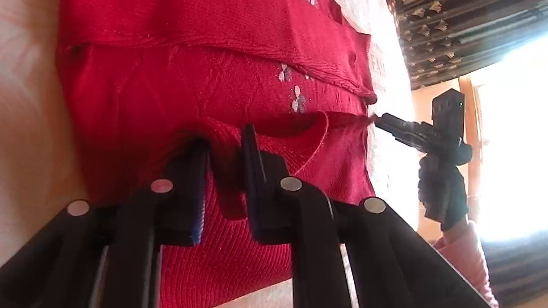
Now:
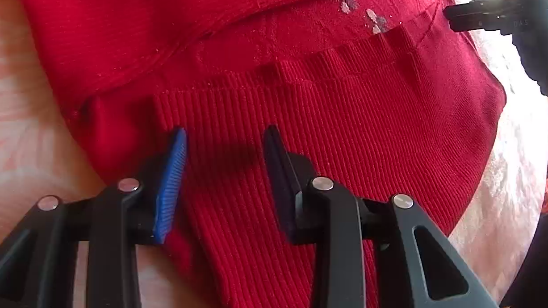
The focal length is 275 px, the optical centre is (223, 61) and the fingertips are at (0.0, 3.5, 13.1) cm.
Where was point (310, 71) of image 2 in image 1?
[237, 109]
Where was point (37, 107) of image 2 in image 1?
[35, 24]
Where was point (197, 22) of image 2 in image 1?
[184, 32]
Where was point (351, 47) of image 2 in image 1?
[271, 107]
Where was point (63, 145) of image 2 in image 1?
[43, 67]
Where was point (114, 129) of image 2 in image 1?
[94, 78]
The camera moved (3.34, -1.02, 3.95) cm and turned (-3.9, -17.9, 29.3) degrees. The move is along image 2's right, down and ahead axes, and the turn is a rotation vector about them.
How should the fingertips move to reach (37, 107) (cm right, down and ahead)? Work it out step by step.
In image 1: (35, 24)
Lens distortion: significant, but it mostly cancels in the depth
With the camera's turn undone = (35, 24) rotated by (3.9, 17.9, -29.3) degrees = (139, 76)
Parallax in x = 139 − 37 = 102 px
Pixels from centre = 139 − 223 = -84 px
Depth = (focal length × move right − pixels from centre × move ahead) ÷ parallax = (275 × 3.34 − (-84) × 3.95) ÷ 102 = (918.5 − (-331.8)) ÷ 102 = 1250.3 ÷ 102 = 12.3 cm
Right of the camera ≈ -10.1 cm
Down from the camera ≈ 2.5 cm
Offset = (right, down, depth) − fingertips = (-10.1, 2.5, 12.3) − (0.0, 3.5, 13.1) = (-10.1, -1.0, -0.8) cm
If I closed now, would that point be between the fingertips? no
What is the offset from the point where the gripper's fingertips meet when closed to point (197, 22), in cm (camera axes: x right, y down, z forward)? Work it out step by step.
In image 1: (184, 32)
Lens distortion: small
With the camera's turn undone = (184, 32) rotated by (3.9, 17.9, -29.3) degrees = (253, 15)
Parallax in x = 253 − 197 = 56 px
Pixels from centre = 253 − 223 = 30 px
Depth = (focal length × move right − pixels from centre × move ahead) ÷ parallax = (275 × 3.34 − 30 × 3.95) ÷ 56 = (918.5 − 118.5) ÷ 56 = 800 ÷ 56 = 14.3 cm
Right of the camera = (x − centre x) × depth ÷ focal length = (197 − 223) × 14.3 ÷ 275 = -1.4 cm
Down from the camera = (y − centre y) × depth ÷ focal length = (22 − 61) × 14.3 ÷ 275 = -2.0 cm
Offset = (right, down, depth) − fingertips = (-1.4, -2.0, 14.3) − (0.0, 3.5, 13.1) = (-1.4, -5.5, 1.2) cm
If I closed now, would that point be between the fingertips? no
